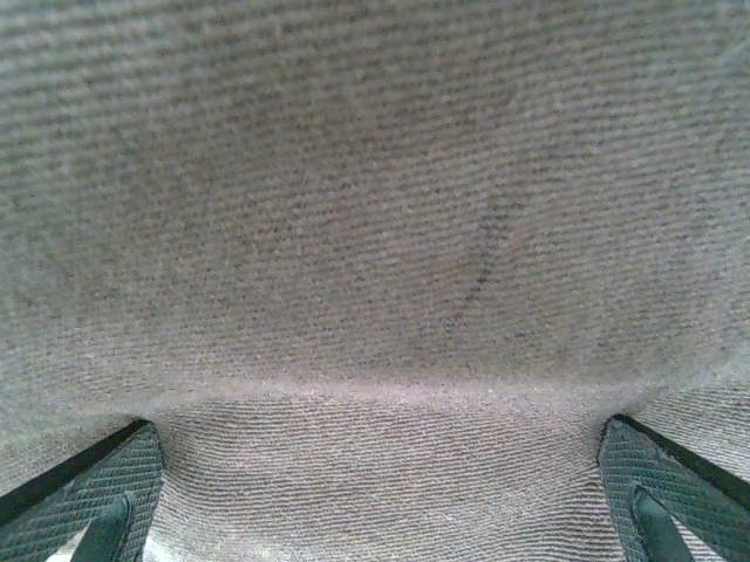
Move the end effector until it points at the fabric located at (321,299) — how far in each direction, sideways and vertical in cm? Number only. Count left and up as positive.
0.9, 3.9
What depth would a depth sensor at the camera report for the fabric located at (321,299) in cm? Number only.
7.0
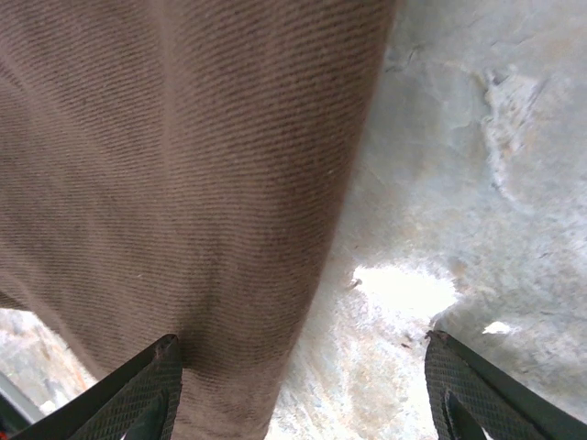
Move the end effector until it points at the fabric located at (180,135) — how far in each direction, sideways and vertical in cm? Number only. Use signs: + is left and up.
3.0, 5.4
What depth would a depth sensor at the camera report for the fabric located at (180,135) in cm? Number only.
8.7
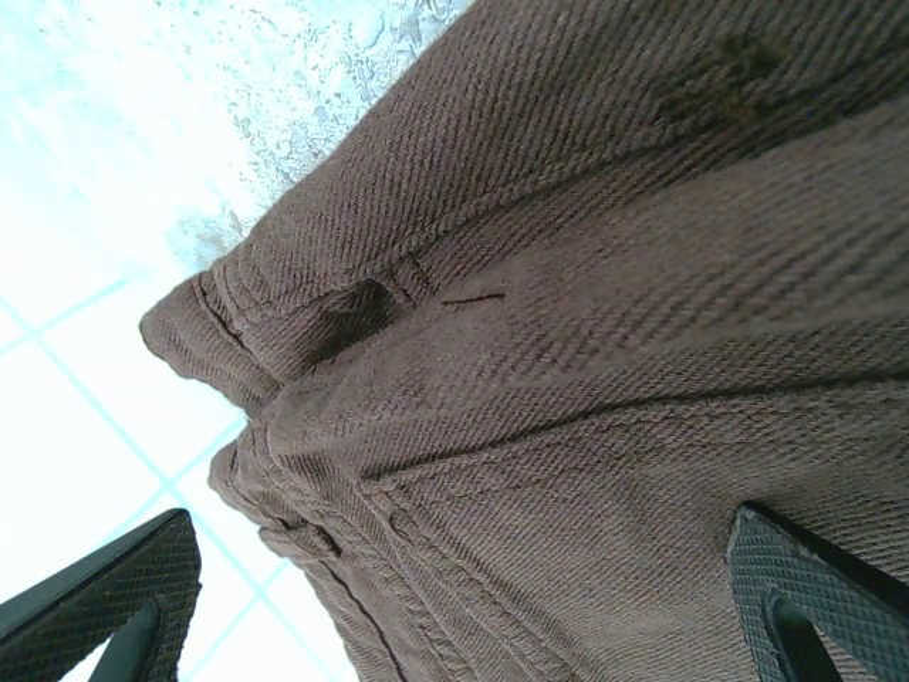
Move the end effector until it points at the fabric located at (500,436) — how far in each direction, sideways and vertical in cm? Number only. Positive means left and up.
-0.7, 1.3
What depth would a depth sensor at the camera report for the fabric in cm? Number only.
9.9
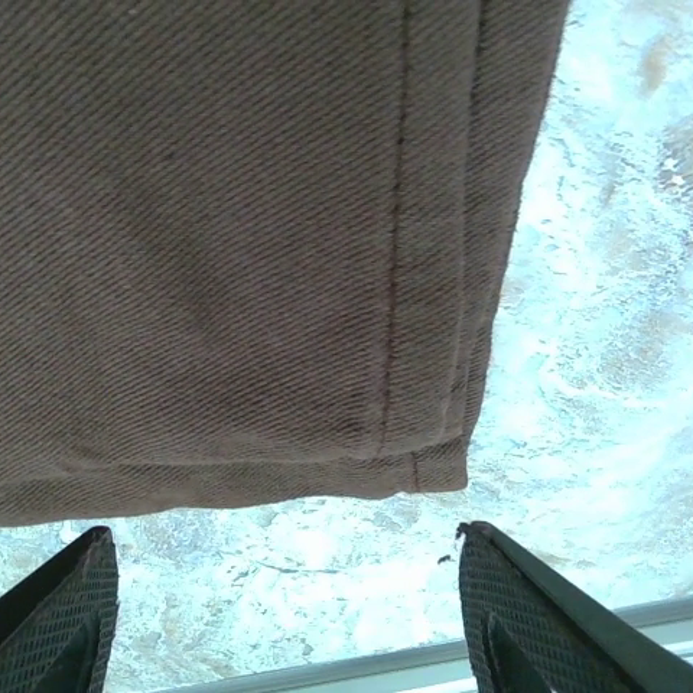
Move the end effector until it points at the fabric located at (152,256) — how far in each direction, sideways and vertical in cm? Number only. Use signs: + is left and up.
2.5, 4.3
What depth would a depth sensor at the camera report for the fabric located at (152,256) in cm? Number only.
10.2
